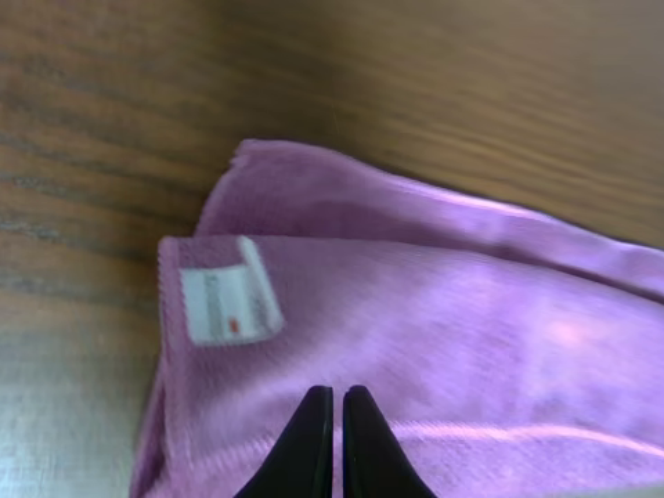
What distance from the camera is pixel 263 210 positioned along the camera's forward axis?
0.150 m

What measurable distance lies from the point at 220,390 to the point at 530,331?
128mm

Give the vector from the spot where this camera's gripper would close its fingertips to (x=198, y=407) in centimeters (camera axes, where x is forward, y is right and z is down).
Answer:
(3.7, -3.9, 1.3)

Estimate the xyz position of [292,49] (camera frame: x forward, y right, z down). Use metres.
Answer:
(0.161, -0.014, -0.072)

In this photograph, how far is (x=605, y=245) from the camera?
21.9 cm

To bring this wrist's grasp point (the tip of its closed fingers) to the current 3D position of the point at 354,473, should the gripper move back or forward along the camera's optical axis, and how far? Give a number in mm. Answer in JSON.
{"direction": "back", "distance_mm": 34}

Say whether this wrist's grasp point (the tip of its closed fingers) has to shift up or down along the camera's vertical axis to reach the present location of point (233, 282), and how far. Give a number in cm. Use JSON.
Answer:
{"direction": "up", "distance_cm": 2.4}

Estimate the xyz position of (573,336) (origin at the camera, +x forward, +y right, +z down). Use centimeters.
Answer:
(19.6, 10.6, 3.9)

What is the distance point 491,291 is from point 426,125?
2.84 inches

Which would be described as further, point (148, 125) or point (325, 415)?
point (148, 125)

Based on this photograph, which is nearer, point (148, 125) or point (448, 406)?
point (148, 125)

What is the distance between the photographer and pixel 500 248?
191 mm

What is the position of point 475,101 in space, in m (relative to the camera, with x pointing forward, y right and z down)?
(0.195, 0.062, -0.064)

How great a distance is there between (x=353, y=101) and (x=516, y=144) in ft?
0.276

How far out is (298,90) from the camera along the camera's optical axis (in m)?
0.162

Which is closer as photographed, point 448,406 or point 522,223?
point 448,406

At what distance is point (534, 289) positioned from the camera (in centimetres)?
18.6

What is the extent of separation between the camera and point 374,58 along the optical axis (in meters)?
0.175

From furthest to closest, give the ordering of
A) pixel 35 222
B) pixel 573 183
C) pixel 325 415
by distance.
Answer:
pixel 573 183, pixel 35 222, pixel 325 415

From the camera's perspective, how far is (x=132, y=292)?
13.9 centimetres

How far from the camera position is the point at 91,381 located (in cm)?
13.4

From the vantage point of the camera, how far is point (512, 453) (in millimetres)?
188

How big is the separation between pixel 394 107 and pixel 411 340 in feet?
0.299

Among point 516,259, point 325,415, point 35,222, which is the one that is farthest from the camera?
point 516,259

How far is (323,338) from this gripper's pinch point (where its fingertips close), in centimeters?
5.2

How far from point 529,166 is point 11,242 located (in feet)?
0.667

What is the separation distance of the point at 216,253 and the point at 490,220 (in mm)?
116
